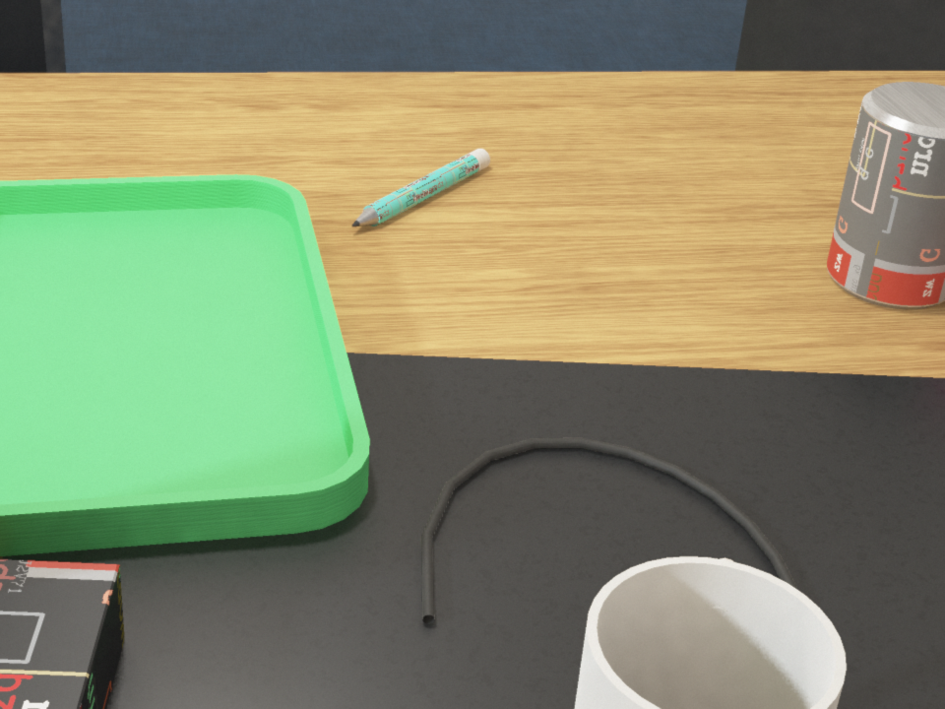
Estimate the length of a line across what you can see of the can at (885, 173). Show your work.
Actual span ≈ 12.3 cm
Edges: (885, 84), (885, 306)
Span in the image = 306 − 84 = 222 px
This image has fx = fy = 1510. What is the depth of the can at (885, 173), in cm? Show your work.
Distance from the camera = focal length × actual span ÷ span in the image = 1510 × 12.3 ÷ 222 = 83.7 cm
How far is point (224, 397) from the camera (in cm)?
72.3
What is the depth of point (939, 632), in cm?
61.9
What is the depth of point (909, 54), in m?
2.691
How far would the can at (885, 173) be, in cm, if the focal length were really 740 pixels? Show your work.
Distance from the camera = focal length × actual span ÷ span in the image = 740 × 12.3 ÷ 222 = 41.0 cm
